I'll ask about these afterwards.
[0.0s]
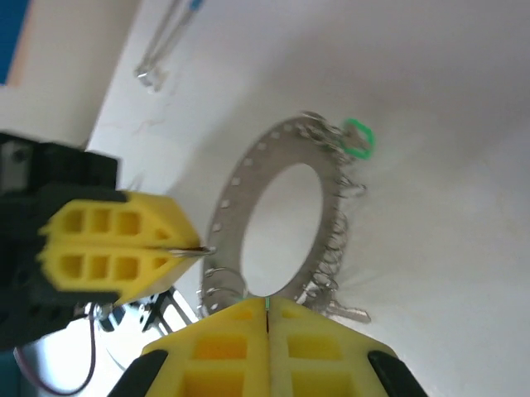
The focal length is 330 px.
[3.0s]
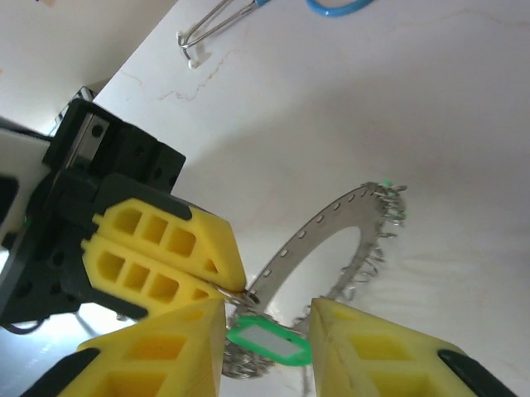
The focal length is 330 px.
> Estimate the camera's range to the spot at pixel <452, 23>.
Around 0.296 metres.
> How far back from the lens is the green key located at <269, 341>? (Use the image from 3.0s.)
Around 0.142 metres.
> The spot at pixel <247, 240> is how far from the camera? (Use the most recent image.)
Estimated at 0.336 metres.
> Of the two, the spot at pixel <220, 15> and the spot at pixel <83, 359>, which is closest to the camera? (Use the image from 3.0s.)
The nearer one is the spot at pixel <83, 359>.
